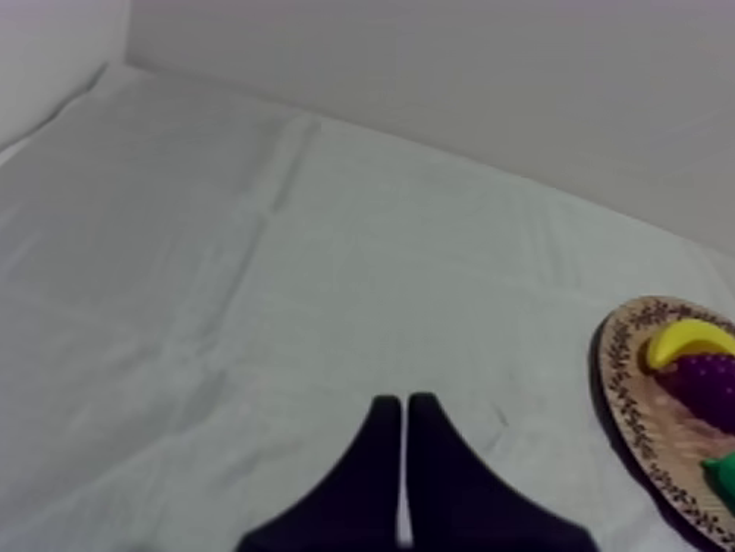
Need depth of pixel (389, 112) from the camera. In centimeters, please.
66 cm.
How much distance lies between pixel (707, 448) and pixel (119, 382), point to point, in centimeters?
Around 42 cm, point to point.
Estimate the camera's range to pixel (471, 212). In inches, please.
About 23 in.
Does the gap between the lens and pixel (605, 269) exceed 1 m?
no
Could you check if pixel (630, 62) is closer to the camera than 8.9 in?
no
